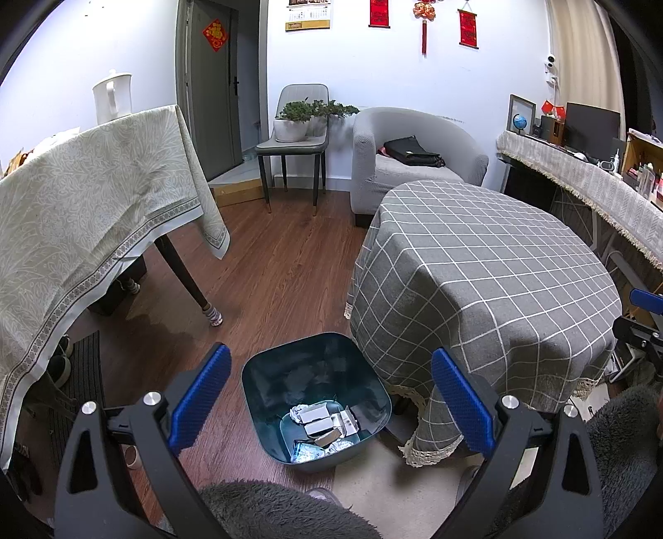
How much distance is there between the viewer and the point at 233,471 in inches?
18.31

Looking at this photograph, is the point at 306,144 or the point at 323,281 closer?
the point at 323,281

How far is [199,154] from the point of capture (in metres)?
2.002

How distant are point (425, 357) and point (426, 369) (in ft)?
0.091

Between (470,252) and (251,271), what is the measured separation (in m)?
0.960

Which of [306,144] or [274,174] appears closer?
[306,144]

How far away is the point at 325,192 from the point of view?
181.7cm

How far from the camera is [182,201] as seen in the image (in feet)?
1.610

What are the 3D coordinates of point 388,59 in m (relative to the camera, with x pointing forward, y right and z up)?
(1.212, 0.396, 1.433)

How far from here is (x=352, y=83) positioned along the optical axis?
1368mm

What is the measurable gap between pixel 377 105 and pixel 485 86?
83.4 cm

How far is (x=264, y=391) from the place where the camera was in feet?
1.617

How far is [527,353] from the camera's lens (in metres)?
0.188

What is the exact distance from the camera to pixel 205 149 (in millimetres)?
2059

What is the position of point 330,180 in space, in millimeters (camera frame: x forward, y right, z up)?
(1838, 8, 710)

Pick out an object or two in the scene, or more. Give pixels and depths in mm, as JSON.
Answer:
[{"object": "wooden floor", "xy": [269, 269], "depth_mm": 1099}, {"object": "dark teal bin", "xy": [266, 374], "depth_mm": 479}, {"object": "trash", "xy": [320, 428], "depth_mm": 535}]

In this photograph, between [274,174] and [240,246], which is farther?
[274,174]

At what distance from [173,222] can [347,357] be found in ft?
1.589
